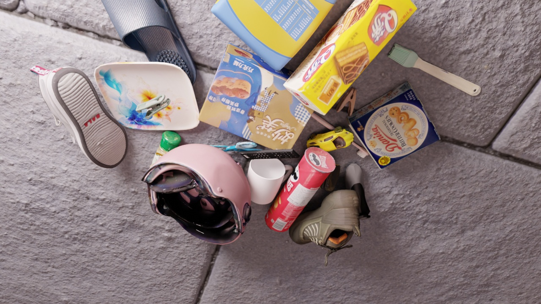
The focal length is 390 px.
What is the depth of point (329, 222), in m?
0.857
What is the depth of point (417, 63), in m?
0.769
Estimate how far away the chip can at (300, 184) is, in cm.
88.8
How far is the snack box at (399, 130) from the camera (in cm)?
82.6
